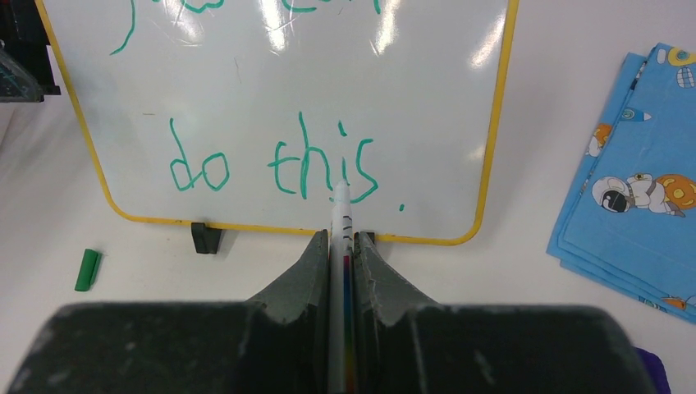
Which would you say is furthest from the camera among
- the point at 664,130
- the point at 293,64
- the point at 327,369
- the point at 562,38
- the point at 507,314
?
the point at 562,38

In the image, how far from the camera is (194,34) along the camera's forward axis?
0.849 feet

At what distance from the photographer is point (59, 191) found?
0.407 meters

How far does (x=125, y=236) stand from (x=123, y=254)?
0.063 feet

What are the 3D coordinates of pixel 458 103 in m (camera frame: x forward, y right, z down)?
(0.249, 0.079, -0.067)

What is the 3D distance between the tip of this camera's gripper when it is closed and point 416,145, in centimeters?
14.2

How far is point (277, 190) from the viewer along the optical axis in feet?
1.001

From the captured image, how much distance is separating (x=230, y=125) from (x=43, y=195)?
291 mm

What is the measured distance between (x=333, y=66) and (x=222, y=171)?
0.431ft

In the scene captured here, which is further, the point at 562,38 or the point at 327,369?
the point at 562,38

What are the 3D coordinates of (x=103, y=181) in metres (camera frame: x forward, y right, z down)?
(0.333, -0.230, -0.016)

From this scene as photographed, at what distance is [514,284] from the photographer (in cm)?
30.4

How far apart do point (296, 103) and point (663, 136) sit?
0.354m

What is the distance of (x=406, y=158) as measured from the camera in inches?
10.74

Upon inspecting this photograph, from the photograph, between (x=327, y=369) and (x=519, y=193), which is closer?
(x=327, y=369)

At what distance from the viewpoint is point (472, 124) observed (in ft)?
0.832

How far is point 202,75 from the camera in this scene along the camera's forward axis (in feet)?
0.890

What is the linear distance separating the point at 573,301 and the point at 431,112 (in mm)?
199

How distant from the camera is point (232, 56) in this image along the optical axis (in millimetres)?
261

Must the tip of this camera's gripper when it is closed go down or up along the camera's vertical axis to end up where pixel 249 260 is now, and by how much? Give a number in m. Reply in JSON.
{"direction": "down", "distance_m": 0.043}

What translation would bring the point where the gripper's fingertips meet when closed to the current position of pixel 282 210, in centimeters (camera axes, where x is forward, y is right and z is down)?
(16.3, -5.4, -0.6)

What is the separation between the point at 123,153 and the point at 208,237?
0.346 feet

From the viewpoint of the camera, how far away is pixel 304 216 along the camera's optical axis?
0.311 metres

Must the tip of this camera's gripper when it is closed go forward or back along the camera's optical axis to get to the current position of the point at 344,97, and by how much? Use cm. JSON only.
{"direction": "forward", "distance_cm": 11.1}

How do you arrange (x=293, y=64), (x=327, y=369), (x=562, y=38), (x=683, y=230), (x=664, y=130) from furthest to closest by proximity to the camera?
(x=562, y=38) > (x=664, y=130) > (x=683, y=230) > (x=293, y=64) > (x=327, y=369)

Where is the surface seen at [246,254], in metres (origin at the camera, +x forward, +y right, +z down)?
(0.344, -0.097, 0.055)

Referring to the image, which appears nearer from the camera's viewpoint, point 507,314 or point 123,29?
point 507,314
